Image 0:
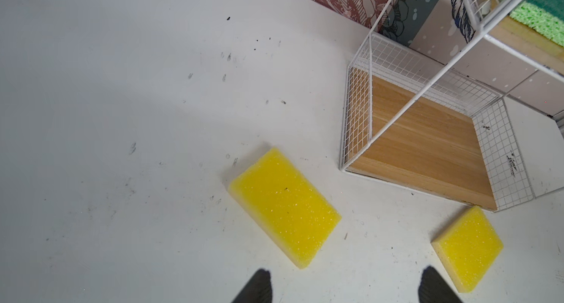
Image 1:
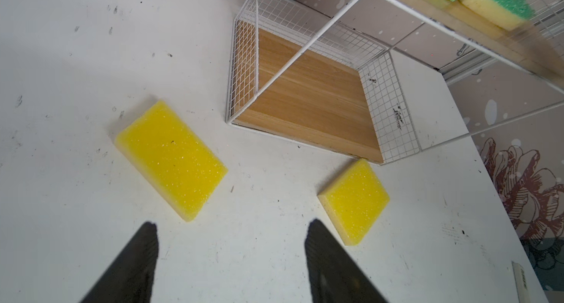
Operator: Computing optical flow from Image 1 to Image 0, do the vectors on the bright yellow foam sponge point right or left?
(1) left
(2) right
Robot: (2) right
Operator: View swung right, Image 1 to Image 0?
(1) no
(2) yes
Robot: (1) no
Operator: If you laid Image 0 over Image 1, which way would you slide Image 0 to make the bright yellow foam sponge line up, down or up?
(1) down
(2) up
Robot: (2) up
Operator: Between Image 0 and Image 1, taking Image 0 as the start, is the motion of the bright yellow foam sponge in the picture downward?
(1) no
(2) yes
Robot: (1) no
